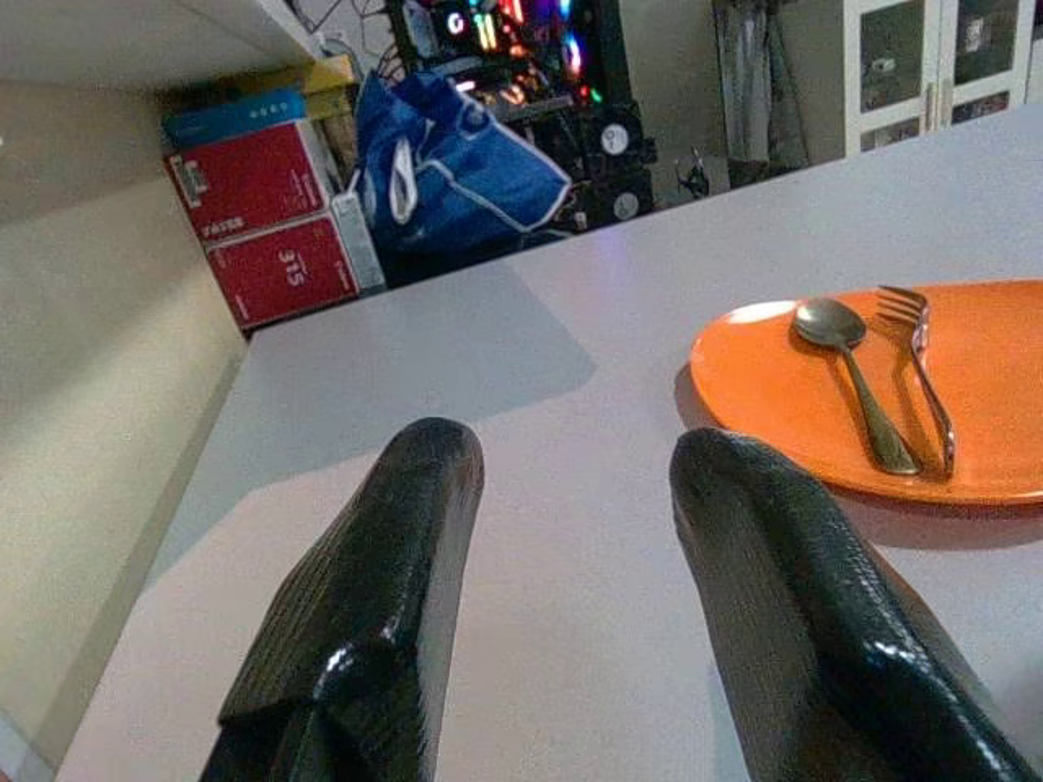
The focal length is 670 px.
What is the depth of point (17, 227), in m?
0.440
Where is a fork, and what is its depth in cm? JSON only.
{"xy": [906, 308], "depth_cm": 39.7}
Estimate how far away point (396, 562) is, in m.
0.065
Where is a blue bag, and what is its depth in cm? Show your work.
Location: (450, 183)
Opposite edges: (360, 165), (549, 160)
Apparent size = sqrt((549 - 360)^2 + (165 - 160)^2) = 189 px
Physical size ≈ 25.3 cm
Distance = focal length * physical size / apparent size = 670 * 25.3 / 189 = 89.7 cm
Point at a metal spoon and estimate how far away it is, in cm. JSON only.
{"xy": [827, 325], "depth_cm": 41.3}
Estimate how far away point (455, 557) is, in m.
0.084
